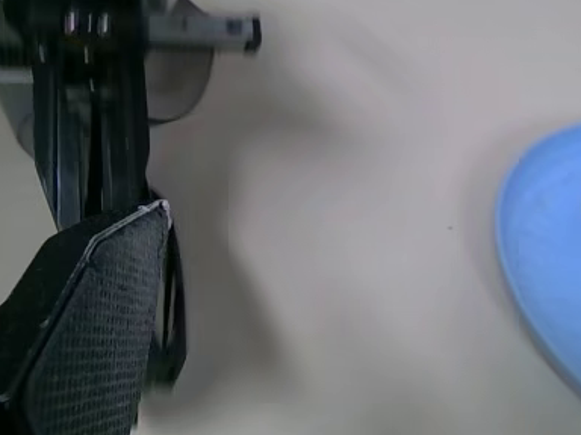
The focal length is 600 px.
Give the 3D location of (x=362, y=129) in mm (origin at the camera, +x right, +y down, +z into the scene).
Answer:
(40, -48, 324)

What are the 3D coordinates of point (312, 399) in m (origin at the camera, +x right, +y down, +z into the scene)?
(0.008, 0.067, 0.223)

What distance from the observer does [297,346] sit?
23.7 cm

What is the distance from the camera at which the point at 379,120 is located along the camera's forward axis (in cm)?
33.0

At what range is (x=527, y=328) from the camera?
0.786 feet

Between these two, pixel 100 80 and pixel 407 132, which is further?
pixel 407 132

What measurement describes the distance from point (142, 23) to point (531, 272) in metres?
0.187

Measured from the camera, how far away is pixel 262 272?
25.9cm

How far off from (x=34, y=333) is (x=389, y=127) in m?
0.281

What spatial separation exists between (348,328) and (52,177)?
4.90 inches

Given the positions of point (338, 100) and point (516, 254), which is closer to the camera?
point (516, 254)

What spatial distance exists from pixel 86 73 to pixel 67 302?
144mm

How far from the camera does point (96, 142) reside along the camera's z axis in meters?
0.197

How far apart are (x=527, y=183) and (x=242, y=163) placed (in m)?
0.140

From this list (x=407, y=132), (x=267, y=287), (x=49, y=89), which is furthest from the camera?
(x=407, y=132)

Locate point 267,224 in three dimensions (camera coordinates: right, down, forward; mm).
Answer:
(-10, 3, 277)

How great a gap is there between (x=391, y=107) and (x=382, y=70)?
38 millimetres

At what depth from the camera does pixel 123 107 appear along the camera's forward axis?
0.197 m

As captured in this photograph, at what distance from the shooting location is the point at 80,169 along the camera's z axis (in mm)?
196

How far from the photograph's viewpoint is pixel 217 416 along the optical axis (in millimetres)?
218

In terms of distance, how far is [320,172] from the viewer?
30.0 centimetres

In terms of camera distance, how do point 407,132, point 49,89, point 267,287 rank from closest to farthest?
1. point 49,89
2. point 267,287
3. point 407,132

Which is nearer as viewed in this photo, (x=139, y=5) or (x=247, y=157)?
(x=139, y=5)
